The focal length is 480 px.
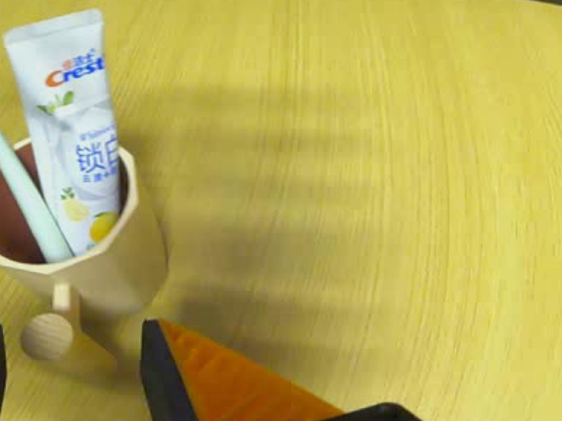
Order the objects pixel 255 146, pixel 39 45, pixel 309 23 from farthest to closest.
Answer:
pixel 309 23, pixel 255 146, pixel 39 45

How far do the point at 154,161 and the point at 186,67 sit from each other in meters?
0.095

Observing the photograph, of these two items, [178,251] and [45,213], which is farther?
[178,251]

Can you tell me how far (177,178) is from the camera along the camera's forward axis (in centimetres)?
27.6

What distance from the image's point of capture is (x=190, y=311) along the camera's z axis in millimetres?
238

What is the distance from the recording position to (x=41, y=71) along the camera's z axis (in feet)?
0.467

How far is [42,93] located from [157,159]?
0.451 ft

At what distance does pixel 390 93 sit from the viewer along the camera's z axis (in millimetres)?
312

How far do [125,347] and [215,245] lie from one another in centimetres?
7.9

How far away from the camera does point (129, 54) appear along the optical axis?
1.093 ft

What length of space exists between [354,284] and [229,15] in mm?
260

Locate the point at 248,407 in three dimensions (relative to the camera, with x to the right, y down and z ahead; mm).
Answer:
(-2, 55, 108)

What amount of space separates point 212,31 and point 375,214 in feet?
0.686

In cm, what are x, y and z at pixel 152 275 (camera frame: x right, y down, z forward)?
(-6.0, 3.7, 22.1)

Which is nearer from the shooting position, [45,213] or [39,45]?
[39,45]

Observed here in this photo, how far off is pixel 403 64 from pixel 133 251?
248 mm

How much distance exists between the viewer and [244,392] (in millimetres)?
114

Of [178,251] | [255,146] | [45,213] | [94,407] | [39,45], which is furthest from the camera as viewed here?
[255,146]

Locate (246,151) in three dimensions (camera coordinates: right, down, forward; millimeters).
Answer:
(-21, -41, 287)

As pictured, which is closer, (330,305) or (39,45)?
(39,45)

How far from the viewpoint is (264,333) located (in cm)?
23.4

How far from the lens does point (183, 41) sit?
1.111 feet

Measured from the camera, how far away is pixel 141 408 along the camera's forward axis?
0.687 feet
